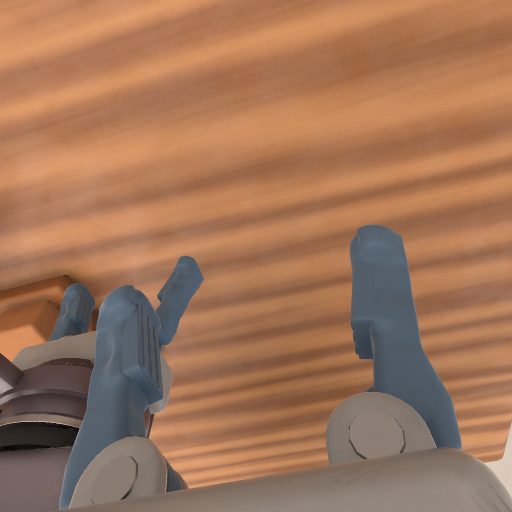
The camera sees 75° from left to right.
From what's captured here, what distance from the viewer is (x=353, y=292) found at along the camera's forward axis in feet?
0.306

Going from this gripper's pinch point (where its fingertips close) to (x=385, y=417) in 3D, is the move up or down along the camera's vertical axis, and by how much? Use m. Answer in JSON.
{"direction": "down", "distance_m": 0.020}

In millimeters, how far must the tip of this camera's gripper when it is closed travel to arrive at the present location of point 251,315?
232

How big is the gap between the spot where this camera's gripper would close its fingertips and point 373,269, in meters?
0.045

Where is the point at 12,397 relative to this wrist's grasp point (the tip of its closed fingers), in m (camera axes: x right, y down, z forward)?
(-0.098, 0.050, 0.015)

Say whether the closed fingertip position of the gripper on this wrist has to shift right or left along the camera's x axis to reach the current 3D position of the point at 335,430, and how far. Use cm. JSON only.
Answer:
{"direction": "right", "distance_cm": 1.7}

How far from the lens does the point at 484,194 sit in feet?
0.929

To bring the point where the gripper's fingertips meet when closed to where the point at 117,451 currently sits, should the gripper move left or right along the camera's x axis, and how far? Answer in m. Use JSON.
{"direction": "left", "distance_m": 0.026}

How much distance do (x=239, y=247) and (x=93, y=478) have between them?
244 millimetres

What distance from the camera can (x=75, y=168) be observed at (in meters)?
0.261

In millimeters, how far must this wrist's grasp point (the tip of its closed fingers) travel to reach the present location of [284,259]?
192

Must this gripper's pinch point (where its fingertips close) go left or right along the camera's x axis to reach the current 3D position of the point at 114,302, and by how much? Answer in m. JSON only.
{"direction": "left", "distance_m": 0.045}

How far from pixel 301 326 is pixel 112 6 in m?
0.308

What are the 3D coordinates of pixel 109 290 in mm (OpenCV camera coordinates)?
(-142, 33, 325)

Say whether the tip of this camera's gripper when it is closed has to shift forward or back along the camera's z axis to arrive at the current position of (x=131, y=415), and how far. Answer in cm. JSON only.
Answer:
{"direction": "back", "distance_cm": 4.0}

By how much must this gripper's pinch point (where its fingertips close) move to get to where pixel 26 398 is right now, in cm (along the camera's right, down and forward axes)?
(-9.0, 4.9, 1.3)

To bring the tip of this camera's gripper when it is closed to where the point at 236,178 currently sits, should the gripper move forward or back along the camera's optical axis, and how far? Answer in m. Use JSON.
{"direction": "forward", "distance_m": 0.146}

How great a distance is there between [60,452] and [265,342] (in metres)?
0.262

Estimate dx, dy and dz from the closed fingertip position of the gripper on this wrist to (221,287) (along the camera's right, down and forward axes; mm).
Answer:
(-31, 22, 205)

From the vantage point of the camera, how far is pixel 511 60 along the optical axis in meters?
0.230
